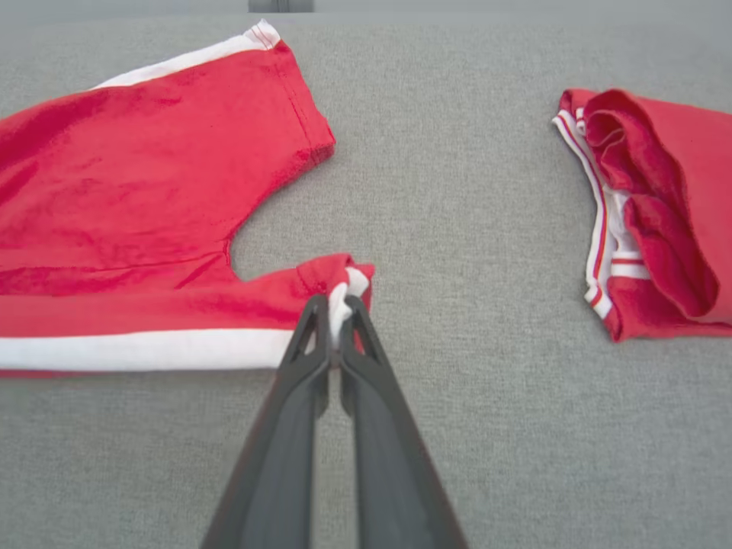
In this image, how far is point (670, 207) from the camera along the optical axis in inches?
9.18

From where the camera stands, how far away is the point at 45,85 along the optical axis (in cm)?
29.5

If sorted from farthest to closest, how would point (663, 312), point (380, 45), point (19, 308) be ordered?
point (380, 45)
point (663, 312)
point (19, 308)

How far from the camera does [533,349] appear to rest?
0.762 feet

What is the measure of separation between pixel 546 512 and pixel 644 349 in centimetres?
11.0

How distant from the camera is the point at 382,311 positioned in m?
0.23

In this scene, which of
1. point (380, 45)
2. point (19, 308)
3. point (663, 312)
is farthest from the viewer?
point (380, 45)

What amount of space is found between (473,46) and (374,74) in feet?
0.32

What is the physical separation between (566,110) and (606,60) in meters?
0.10

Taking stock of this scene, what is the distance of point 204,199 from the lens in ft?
0.80

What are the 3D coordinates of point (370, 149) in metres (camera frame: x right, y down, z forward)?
(0.003, -0.092, 0.279)

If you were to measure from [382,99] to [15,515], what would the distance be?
14.54 inches

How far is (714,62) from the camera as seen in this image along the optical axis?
0.37 metres

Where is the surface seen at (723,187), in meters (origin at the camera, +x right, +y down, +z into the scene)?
(0.217, -0.053, 0.247)

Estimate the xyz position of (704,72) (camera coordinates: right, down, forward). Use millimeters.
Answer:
(303, -182, 358)

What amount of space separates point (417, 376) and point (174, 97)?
0.899 feet

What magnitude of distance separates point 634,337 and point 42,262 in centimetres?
36.2

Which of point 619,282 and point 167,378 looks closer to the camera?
point 167,378

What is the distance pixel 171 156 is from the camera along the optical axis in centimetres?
25.5

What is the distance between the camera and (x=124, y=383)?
206 millimetres

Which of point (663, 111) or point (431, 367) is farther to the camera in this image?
point (663, 111)

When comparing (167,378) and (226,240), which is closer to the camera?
(167,378)

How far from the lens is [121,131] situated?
25.8 centimetres
